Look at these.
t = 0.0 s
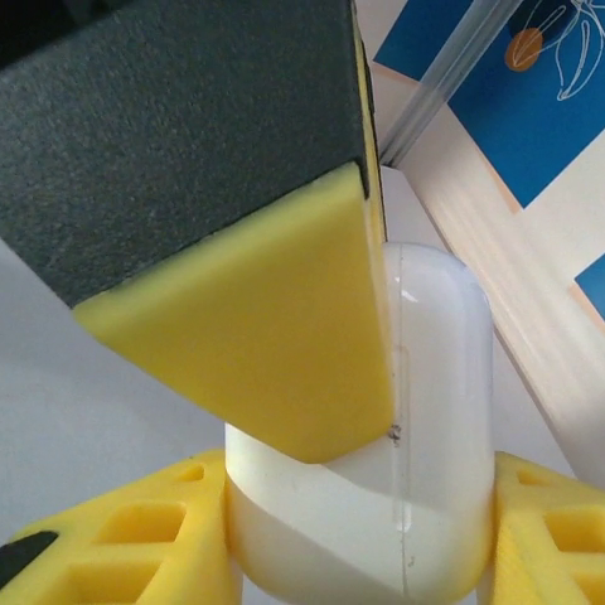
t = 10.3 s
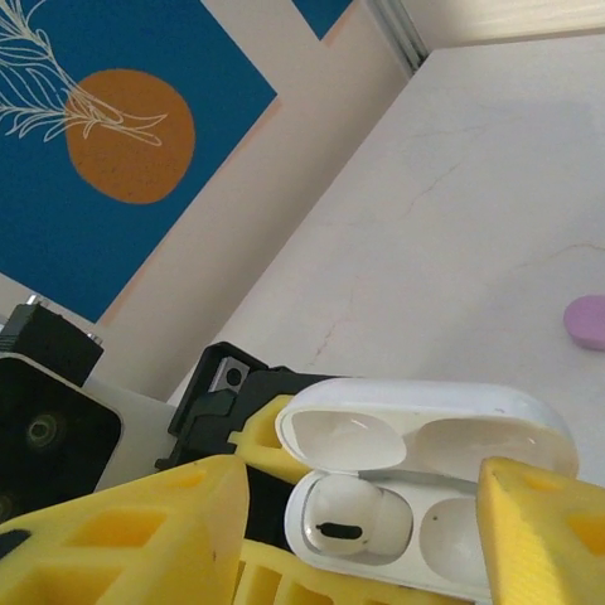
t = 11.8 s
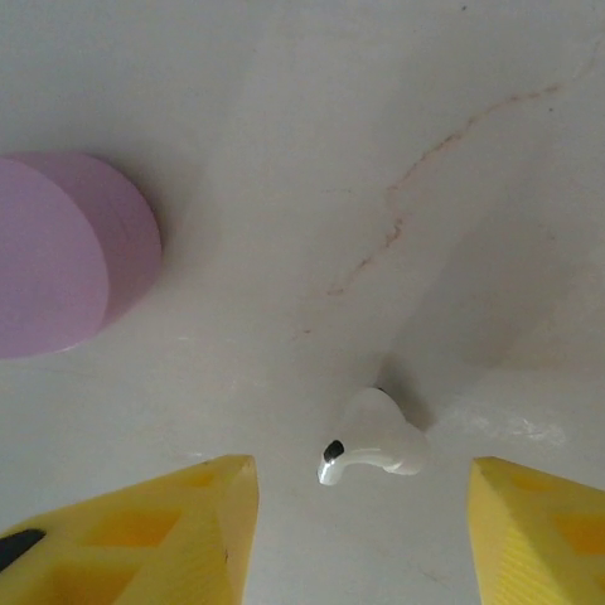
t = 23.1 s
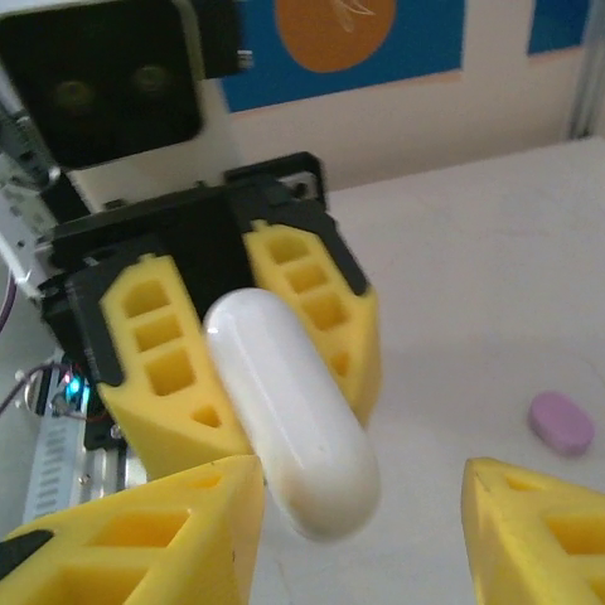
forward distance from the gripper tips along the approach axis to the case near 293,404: 0.009 meters
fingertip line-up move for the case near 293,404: 0.014 meters left, 0.011 meters up
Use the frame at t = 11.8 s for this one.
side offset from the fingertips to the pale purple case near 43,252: 0.061 meters left
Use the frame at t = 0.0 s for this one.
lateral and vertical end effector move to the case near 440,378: 0.011 meters right, 0.030 meters up
